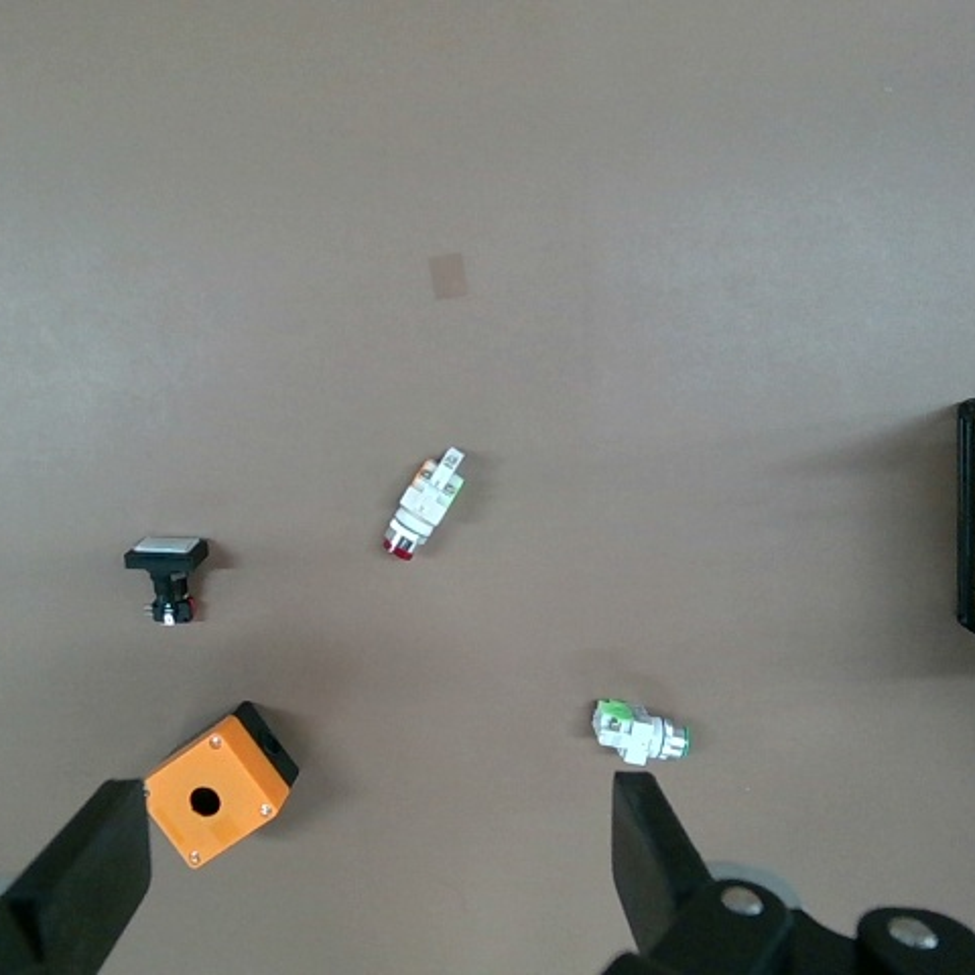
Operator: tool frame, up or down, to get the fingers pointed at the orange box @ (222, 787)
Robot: In the tool frame, pointing straight at the orange box @ (222, 787) requires the gripper to move down.
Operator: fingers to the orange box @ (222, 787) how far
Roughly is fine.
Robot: The distance separating the orange box from the fingertips is 417 mm.
